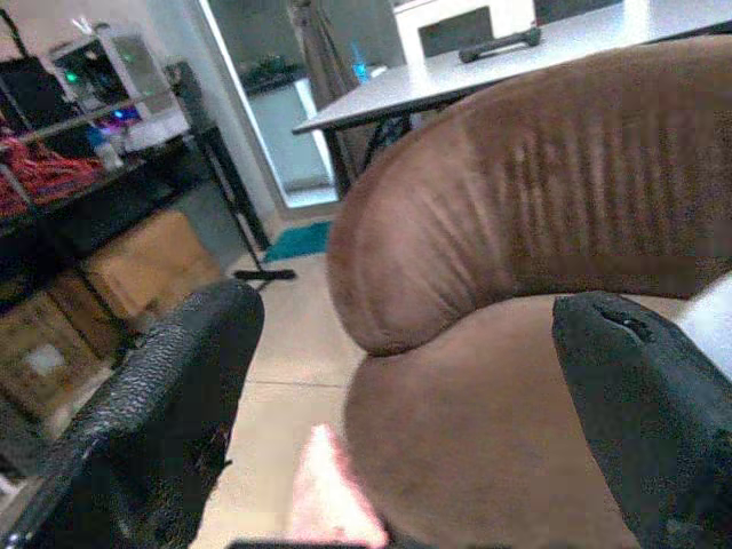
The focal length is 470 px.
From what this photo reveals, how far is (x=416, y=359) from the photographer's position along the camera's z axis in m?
0.788

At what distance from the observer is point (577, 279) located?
2.664 feet

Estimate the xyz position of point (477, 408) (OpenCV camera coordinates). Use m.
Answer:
(0.145, 0.183, 0.634)

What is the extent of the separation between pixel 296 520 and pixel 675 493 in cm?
78.2

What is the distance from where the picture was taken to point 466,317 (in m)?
0.863

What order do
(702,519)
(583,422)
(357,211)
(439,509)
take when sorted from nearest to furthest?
(702,519), (583,422), (439,509), (357,211)

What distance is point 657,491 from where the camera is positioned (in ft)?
0.227

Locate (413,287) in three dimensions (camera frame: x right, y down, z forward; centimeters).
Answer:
(7.4, 2.4, 79.9)

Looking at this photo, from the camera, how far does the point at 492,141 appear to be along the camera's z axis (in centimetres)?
81.1

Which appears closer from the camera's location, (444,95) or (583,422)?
(583,422)

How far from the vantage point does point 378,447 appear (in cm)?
66.7

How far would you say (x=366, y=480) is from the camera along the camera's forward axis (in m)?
0.653

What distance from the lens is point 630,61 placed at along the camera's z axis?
0.727 metres

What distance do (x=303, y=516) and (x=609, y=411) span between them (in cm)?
74.5

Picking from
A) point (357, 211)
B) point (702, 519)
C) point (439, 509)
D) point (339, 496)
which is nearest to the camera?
point (702, 519)

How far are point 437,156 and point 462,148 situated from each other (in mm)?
47

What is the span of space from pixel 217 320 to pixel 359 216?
2.367 ft

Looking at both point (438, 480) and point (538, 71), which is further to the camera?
point (538, 71)

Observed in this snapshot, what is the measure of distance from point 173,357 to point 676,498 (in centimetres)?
7.4

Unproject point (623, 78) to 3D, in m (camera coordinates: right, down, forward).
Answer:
(0.392, -0.302, 0.718)

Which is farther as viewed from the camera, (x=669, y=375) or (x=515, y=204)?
(x=515, y=204)

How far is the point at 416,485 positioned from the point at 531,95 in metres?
0.644

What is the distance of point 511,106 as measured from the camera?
2.645ft
